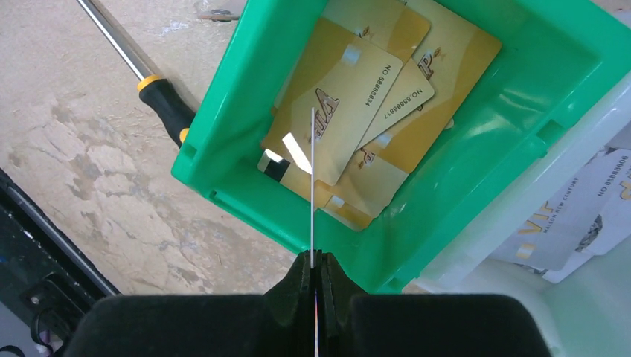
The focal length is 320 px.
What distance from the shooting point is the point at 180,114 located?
20.9 cm

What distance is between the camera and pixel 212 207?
0.260m

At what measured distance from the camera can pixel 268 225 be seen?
0.195 metres

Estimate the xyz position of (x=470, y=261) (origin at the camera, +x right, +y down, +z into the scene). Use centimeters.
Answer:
(6.5, 3.4, 14.1)

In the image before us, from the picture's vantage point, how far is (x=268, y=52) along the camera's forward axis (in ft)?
0.441

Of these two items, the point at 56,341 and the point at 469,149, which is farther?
the point at 56,341

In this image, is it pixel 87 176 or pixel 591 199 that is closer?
pixel 591 199

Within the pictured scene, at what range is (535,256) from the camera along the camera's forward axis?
0.669 feet

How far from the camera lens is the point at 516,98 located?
138mm

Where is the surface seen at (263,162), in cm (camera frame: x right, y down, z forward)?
(-3.9, -1.4, 22.0)

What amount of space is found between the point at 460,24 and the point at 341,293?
5.87 inches

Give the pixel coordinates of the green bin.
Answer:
(223,171)

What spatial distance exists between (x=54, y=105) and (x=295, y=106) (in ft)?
0.657

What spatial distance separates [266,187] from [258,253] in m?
0.081

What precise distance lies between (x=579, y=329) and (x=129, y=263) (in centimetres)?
35.9

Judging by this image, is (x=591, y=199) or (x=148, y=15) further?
(x=148, y=15)

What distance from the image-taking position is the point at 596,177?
0.175 meters

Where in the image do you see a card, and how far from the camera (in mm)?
[312, 178], 199 mm

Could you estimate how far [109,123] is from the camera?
0.246 meters
